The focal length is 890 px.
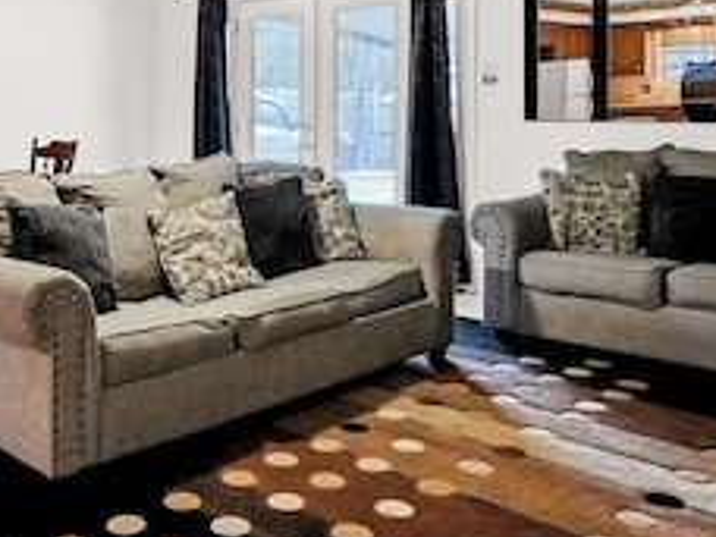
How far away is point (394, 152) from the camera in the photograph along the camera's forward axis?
5.94 meters

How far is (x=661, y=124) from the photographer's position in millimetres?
4918

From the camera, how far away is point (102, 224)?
3.18m

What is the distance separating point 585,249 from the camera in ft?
15.0

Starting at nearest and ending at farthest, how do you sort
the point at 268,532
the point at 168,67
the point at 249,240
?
the point at 268,532
the point at 249,240
the point at 168,67

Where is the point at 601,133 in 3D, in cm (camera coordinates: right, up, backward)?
(123, 75, -510)

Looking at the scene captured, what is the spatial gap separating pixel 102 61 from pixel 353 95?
2.04 metres

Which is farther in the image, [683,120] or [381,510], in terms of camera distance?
[683,120]

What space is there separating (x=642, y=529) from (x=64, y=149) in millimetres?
4178

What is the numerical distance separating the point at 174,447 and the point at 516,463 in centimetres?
109

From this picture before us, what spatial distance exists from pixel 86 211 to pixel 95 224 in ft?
0.22

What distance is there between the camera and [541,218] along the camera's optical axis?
4.69 metres

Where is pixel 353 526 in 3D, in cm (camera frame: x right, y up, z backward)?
(-4, -68, -262)

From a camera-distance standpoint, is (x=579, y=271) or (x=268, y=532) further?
(x=579, y=271)

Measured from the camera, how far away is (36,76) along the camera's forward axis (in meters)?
6.10

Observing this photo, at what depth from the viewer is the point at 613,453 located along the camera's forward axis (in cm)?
331

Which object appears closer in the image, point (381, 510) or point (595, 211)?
point (381, 510)

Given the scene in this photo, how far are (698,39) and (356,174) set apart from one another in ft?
7.35

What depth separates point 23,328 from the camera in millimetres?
2516

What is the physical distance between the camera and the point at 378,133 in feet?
19.7

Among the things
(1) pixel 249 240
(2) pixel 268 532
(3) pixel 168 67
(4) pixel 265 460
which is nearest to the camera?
(2) pixel 268 532

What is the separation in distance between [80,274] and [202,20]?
13.1 feet

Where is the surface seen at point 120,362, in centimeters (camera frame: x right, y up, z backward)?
(-73, -29, -272)
